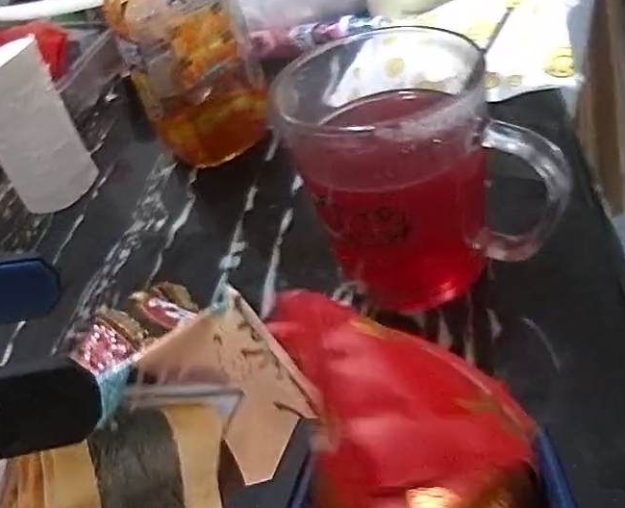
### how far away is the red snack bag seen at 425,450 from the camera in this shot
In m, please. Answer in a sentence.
The distance between the camera and the red snack bag seen at 425,450 comes out to 0.108 meters.

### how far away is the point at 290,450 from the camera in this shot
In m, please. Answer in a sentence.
The distance between the camera and the point at 290,450 comes out to 0.106 meters.

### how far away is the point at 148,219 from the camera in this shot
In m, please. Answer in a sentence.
The distance between the camera and the point at 148,219 comes out to 0.395 meters.

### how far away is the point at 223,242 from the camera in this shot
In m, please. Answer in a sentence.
The distance between the camera and the point at 223,242 comes out to 0.351 meters.

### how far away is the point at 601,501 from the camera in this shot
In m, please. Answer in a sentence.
The distance between the camera and the point at 601,501 comes out to 0.081 meters.

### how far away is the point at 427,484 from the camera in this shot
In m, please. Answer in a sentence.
The distance between the camera and the point at 427,484 comes out to 0.104 meters.

